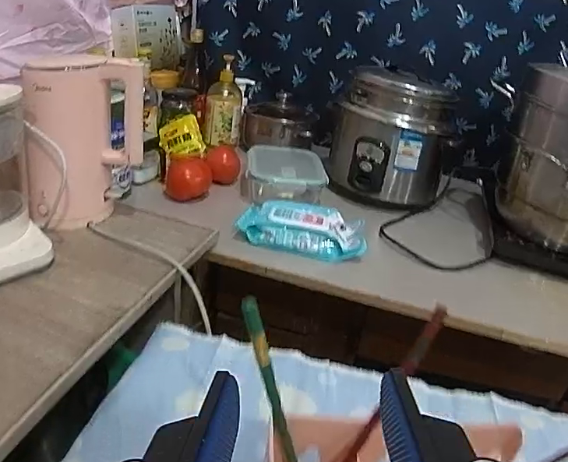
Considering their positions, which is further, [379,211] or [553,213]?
[379,211]

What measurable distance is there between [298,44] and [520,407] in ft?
3.243

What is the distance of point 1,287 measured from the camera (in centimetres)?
51.7

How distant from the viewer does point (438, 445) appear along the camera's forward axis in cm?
8.4

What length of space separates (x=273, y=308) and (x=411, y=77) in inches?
20.84

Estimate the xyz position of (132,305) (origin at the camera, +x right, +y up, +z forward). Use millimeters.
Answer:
(-177, -85, 532)

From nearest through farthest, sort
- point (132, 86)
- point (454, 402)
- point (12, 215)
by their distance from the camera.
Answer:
point (454, 402) < point (12, 215) < point (132, 86)

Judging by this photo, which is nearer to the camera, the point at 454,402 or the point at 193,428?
the point at 193,428

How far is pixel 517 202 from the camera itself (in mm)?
816

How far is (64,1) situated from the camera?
2.430 feet

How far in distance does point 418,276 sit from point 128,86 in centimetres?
51.9

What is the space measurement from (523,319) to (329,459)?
19.16 inches

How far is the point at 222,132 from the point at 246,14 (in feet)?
1.179

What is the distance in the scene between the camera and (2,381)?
0.389 metres

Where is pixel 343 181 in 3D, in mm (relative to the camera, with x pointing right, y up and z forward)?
(117, 100, 945)

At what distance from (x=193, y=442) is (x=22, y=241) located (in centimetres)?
57.9

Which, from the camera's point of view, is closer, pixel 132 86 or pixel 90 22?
pixel 132 86

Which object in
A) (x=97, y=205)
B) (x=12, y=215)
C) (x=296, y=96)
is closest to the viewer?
(x=12, y=215)

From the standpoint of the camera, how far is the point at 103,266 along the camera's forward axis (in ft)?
1.945

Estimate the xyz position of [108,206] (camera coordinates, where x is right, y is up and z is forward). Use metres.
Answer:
(-0.271, 0.040, 0.707)

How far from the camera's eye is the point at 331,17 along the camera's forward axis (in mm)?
1102

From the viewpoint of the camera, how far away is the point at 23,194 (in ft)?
1.902

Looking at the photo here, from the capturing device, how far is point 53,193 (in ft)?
2.069
